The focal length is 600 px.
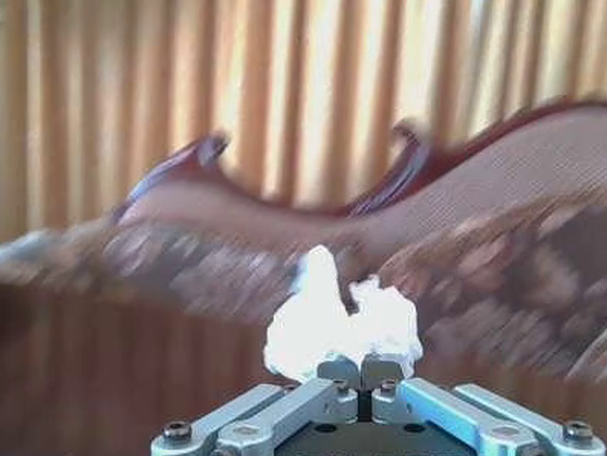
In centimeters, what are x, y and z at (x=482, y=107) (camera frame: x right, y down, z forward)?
(61.9, -41.5, 204.4)

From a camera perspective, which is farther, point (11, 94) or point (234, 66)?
point (11, 94)

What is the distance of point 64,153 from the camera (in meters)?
2.546

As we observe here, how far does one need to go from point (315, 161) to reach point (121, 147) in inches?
32.91

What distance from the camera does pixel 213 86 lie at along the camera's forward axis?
234.6 centimetres

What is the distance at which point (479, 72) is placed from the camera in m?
2.027

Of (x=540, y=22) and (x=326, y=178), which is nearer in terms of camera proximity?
(x=540, y=22)

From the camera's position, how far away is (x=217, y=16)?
7.487 feet

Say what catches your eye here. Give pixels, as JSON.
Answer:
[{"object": "crumpled white paper wad", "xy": [341, 317]}]

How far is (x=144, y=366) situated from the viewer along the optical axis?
17.11 inches

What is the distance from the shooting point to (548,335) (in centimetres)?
127.0

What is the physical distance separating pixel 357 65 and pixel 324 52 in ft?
0.409

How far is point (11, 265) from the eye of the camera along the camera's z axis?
4.639 ft

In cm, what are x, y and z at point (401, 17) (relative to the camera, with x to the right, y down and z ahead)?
(34.3, -73.5, 208.1)

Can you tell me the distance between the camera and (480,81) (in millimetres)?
2031

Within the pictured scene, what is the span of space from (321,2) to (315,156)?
55.1 centimetres

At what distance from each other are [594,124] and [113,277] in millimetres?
1283

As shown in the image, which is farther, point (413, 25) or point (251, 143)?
point (251, 143)
